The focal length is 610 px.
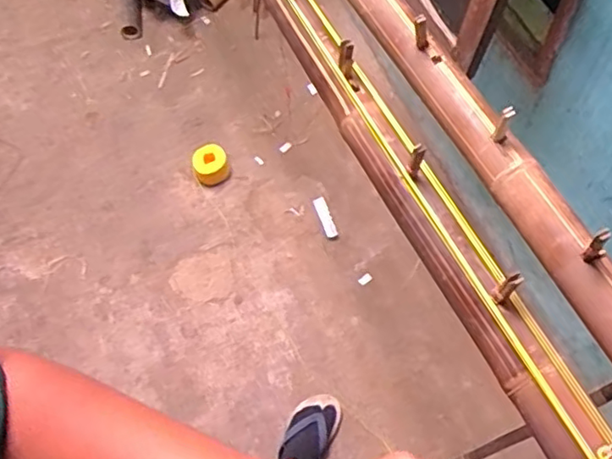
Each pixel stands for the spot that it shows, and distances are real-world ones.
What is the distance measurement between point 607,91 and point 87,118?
1490mm

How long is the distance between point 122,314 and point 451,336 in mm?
862

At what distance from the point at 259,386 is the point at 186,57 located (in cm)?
112.0

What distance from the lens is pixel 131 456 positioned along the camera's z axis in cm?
40.3

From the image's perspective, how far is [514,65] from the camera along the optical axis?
4.256 feet

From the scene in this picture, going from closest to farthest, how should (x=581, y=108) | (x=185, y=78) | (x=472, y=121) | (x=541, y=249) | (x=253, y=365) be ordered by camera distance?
(x=541, y=249)
(x=472, y=121)
(x=581, y=108)
(x=253, y=365)
(x=185, y=78)

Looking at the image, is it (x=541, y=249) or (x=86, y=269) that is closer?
(x=541, y=249)

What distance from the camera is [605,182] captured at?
1.095m

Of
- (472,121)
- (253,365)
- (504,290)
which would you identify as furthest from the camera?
(253,365)

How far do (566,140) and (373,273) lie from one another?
67.1 centimetres

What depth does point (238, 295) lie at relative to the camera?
5.496ft

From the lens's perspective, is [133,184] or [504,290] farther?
[133,184]

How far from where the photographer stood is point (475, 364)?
5.036ft

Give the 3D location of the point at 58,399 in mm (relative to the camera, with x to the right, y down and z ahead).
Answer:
(-168, 115, 424)

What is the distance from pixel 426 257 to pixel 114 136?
140.5 cm

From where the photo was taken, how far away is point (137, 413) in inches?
16.94

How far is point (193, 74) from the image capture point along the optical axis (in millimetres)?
2008

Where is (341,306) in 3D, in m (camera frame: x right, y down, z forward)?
(0.096, 0.209, 1.659)

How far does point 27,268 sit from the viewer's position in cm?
166.9

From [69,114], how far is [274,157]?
0.644 m

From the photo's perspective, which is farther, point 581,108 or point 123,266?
point 123,266

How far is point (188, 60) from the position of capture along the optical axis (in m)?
2.042

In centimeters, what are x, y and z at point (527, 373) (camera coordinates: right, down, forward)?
(23.5, 15.2, 64.7)
